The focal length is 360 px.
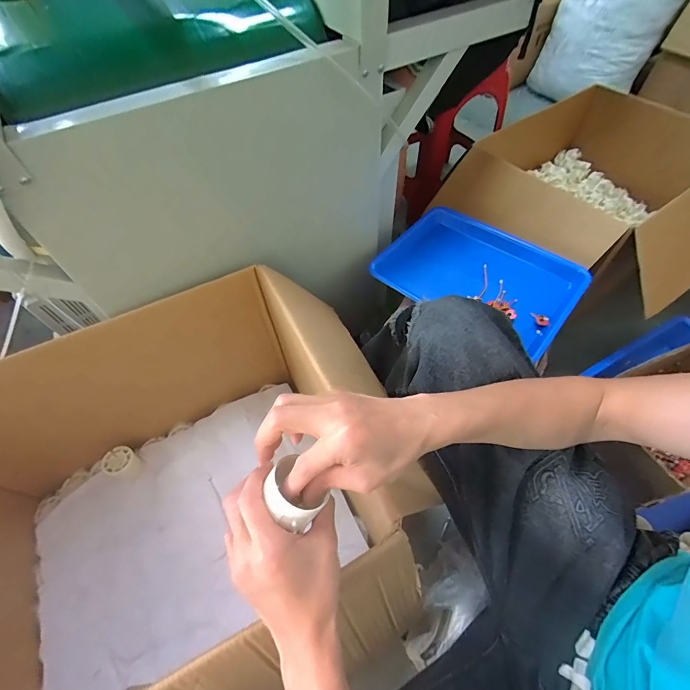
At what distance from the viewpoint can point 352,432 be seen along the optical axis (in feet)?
0.828

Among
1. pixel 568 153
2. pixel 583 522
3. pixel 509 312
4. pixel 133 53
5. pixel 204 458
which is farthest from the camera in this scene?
pixel 568 153

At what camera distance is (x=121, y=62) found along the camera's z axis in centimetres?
43.5

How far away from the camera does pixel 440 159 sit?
1.141 metres

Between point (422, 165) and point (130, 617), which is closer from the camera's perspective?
point (130, 617)

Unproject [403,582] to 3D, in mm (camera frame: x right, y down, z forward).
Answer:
(61, 249, 375)

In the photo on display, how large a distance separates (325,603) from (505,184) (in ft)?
2.947

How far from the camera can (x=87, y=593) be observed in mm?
597

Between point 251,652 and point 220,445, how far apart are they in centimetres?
45.8

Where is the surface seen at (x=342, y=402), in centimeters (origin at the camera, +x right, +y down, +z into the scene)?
(-0.2, 4.5, 28.0)

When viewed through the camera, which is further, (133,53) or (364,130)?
(364,130)

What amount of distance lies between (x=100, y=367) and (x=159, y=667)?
1.678 feet

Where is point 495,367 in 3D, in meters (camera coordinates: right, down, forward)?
(0.176, 0.027, 0.418)

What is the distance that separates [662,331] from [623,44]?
1.312 metres

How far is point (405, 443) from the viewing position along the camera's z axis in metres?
0.282

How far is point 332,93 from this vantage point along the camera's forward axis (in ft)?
1.590

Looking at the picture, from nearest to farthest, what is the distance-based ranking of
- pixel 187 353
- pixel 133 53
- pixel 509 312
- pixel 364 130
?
pixel 133 53, pixel 364 130, pixel 509 312, pixel 187 353

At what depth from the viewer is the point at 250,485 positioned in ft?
0.937

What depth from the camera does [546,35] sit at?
154.7cm

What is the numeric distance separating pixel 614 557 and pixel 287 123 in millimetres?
689

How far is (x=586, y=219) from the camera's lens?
2.773 ft

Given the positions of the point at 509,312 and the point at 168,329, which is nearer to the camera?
the point at 509,312

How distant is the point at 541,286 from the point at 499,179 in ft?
1.034
